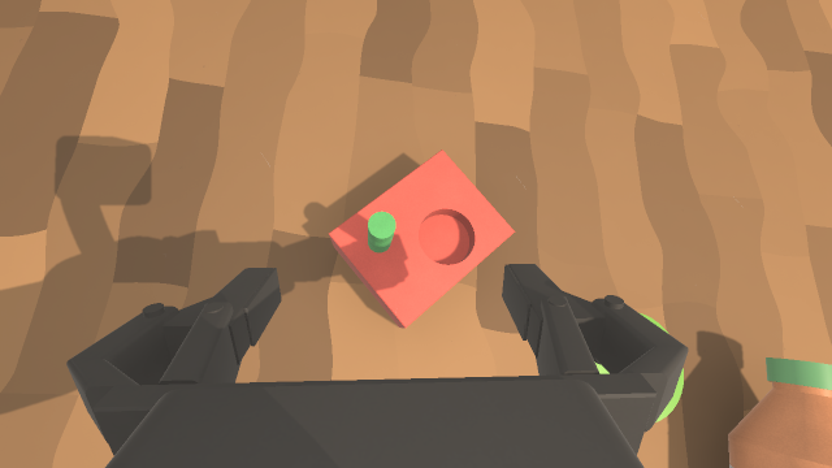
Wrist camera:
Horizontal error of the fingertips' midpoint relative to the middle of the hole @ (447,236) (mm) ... 47
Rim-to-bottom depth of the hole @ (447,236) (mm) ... 11
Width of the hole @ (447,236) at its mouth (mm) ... 31
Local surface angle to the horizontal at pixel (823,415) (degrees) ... 48
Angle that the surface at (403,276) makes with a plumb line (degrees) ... 90
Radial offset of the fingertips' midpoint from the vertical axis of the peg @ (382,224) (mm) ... 29
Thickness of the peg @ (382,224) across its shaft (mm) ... 12
